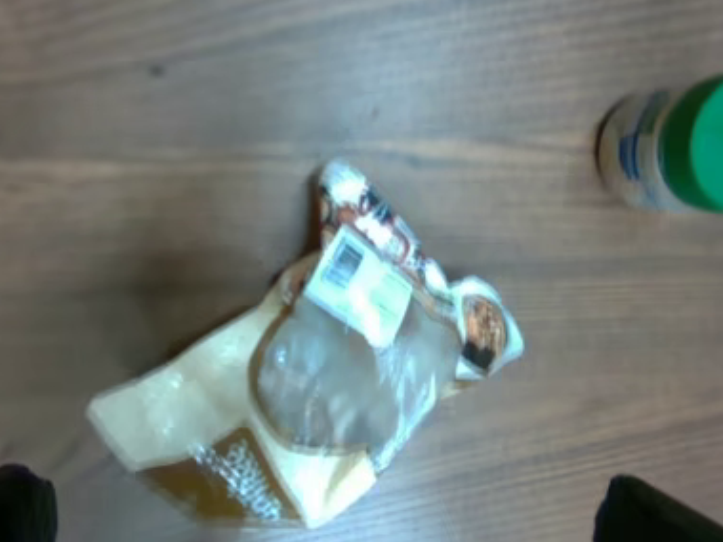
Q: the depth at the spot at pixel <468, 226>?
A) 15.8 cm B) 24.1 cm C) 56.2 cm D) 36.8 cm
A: D
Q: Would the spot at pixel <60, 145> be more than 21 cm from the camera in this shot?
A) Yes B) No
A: A
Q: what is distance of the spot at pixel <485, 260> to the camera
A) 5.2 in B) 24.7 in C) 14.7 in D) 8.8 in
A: C
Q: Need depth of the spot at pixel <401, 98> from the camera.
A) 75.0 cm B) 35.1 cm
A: B
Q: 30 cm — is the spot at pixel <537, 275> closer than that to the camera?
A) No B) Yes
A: A
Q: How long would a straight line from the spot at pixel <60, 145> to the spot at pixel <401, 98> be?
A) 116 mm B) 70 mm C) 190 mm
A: C
